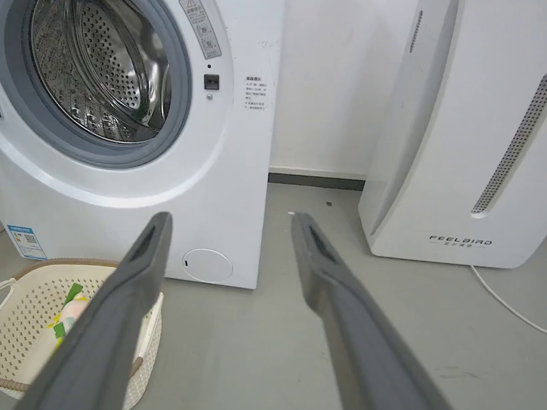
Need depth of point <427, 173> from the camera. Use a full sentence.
Point <427, 173> is at a depth of 68 cm.
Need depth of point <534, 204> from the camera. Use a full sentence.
Point <534, 204> is at a depth of 71 cm.
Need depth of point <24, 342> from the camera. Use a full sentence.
Point <24, 342> is at a depth of 51 cm.
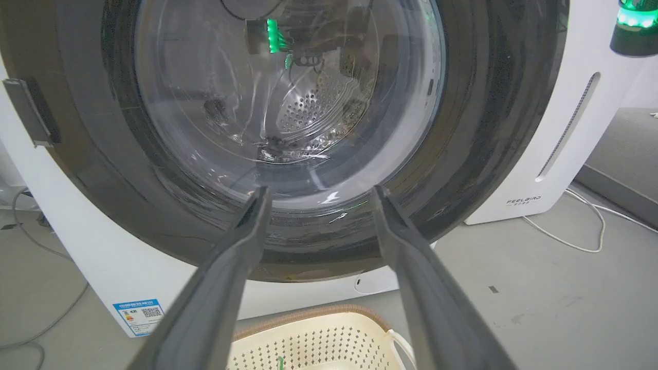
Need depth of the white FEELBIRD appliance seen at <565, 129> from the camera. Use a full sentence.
The white FEELBIRD appliance seen at <565, 129> is at a depth of 64 cm.
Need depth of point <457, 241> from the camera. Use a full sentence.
Point <457, 241> is at a depth of 76 cm.
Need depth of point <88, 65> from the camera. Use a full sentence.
Point <88, 65> is at a depth of 21 cm.
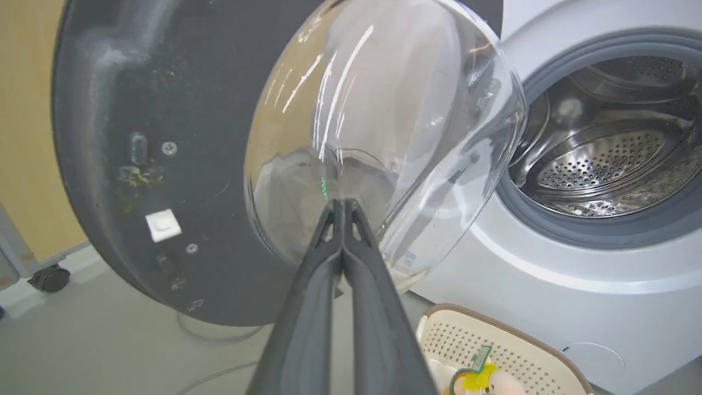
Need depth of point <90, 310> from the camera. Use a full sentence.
Point <90, 310> is at a depth of 56 cm.
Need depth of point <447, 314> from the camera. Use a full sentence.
Point <447, 314> is at a depth of 51 cm.
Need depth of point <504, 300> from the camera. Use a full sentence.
Point <504, 300> is at a depth of 55 cm.
